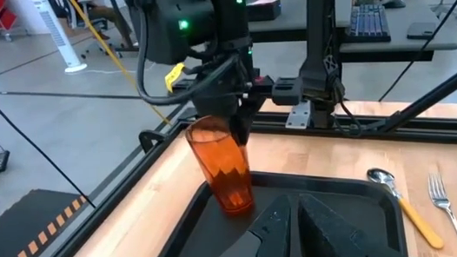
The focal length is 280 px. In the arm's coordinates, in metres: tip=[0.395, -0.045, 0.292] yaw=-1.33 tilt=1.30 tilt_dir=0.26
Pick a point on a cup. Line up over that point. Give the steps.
Cup: pixel (225, 168)
Spot straight below the gripper: below the image
Gap right in the image ≈ -0.090 m
Gap up in the image ≈ 0.261 m
Image right, in the arm's axes = (cos(yaw), sin(yaw)) = (cos(-1.33), sin(-1.33)) = (0.238, -0.971)
Image up, in the arm's axes = (-sin(yaw), cos(yaw)) = (0.971, 0.238)
Move = gap right · image right + gap up · image up = -0.090 · (0.238, -0.971) + 0.261 · (0.971, 0.238) = (0.232, 0.150) m
New position = tip + move = (0.395, -0.045) + (0.232, 0.150) = (0.627, 0.105) m
Length of the move = √(0.232² + 0.150²) = 0.276 m
Lined up before the move (within 0.02 m)? 0.276 ≥ 0.02, so no
